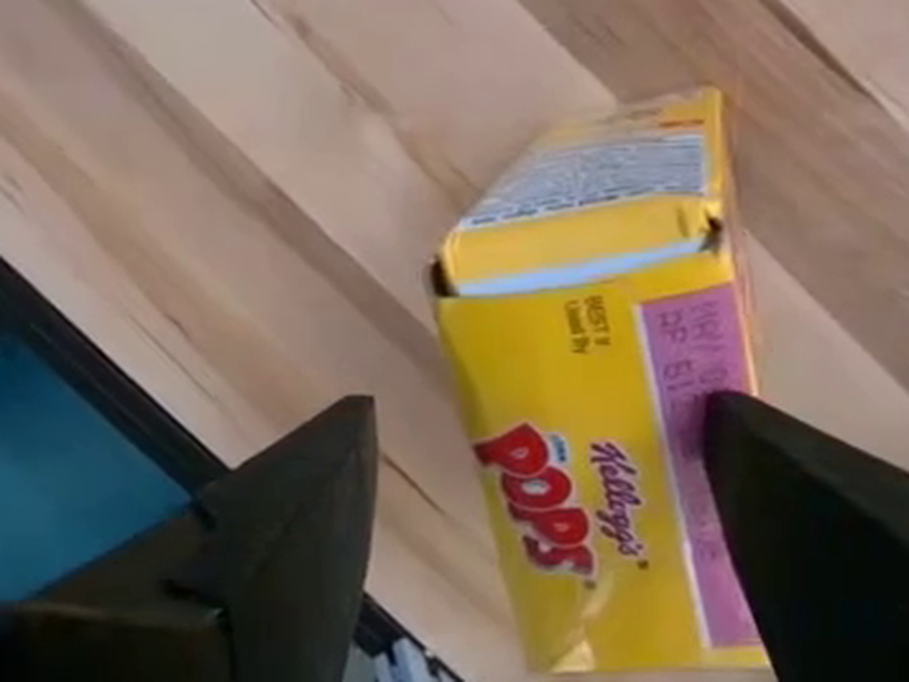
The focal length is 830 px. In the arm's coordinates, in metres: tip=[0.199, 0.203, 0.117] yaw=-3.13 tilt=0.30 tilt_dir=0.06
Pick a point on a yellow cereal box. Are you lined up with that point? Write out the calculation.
Yellow cereal box: pixel (593, 284)
Going straight down, the gripper lands at: (559, 419)
Gap right in the image ≈ 0.004 m
Gap up in the image ≈ 0.019 m
Image right, in the arm's axes = (cos(yaw), sin(yaw)) = (cos(-3.13), sin(-3.13)) = (-1.000, -0.012)
Image up, in the arm's axes = (-sin(yaw), cos(yaw)) = (0.012, -1.000)
Move = gap right × image right + gap up × image up = 0.004 × (-1.000, -0.012) + 0.019 × (0.012, -1.000) = (-0.004, -0.019) m
New position = tip + move = (0.199, 0.203) + (-0.004, -0.019) = (0.195, 0.184) m
Length of the move = √((-0.004)² + (-0.019)²) = 0.019 m
Lined up (within 0.02 m)? 0.019 < 0.02, so yes
